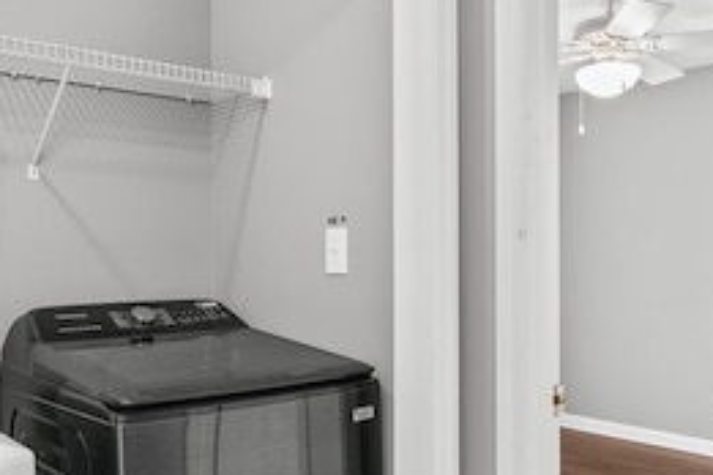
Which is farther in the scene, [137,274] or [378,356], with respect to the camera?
[137,274]

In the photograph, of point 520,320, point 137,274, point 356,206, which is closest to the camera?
point 520,320

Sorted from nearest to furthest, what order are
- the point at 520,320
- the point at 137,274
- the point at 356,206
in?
the point at 520,320 < the point at 356,206 < the point at 137,274

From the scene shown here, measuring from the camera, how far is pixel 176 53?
7.93ft

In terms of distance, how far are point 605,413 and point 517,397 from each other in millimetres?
4392

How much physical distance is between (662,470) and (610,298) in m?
1.30

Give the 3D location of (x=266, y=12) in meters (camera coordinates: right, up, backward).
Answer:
(-0.27, 0.65, -2.26)

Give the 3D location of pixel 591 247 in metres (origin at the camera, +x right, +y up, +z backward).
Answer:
(1.61, -0.08, -5.76)

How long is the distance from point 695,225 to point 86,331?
4.37m

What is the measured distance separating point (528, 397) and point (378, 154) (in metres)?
0.65

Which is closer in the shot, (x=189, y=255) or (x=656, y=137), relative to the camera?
(x=189, y=255)

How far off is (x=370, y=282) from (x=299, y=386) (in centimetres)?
34

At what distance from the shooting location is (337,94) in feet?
6.58

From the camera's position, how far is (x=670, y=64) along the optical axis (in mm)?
4361

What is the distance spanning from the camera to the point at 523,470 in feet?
5.24

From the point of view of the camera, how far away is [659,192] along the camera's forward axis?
539cm

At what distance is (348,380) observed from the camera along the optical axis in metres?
1.76

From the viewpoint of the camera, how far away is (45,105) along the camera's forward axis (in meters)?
2.11

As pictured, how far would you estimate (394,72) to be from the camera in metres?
1.75

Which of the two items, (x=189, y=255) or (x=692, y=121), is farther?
(x=692, y=121)

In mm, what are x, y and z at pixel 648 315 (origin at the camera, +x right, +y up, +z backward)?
(1887, -529, -5444)

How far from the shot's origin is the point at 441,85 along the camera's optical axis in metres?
1.66

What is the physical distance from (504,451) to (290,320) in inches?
28.0
